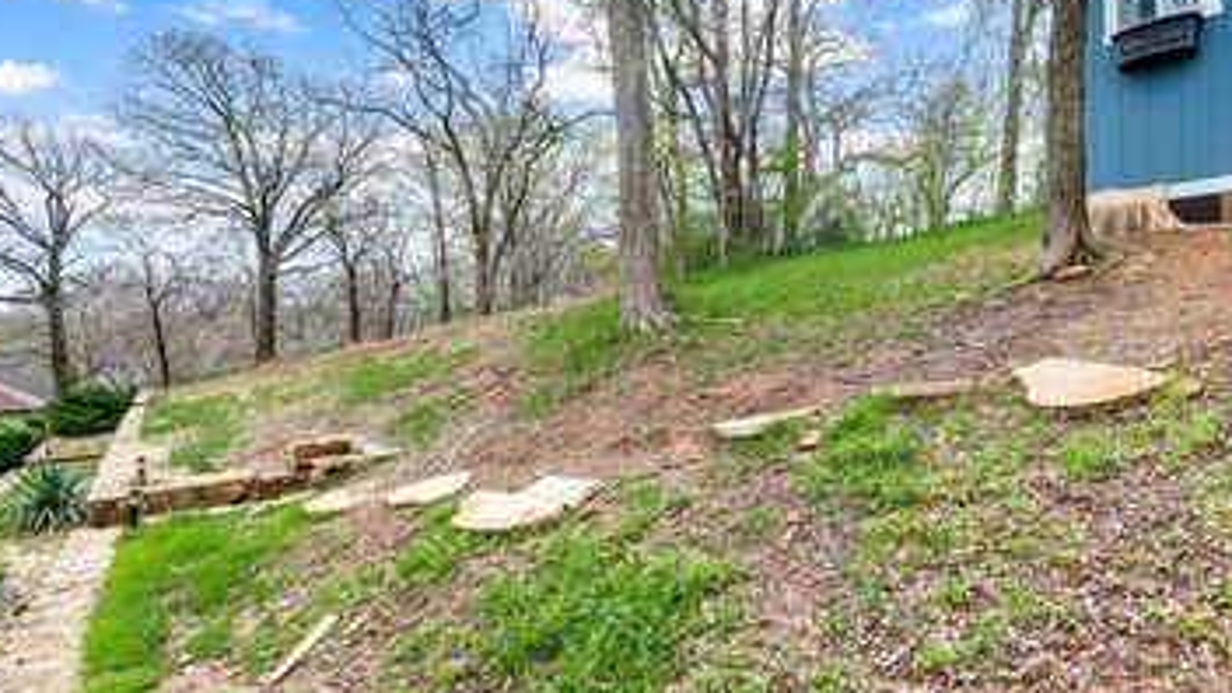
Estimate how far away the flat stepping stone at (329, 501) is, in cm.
535.0
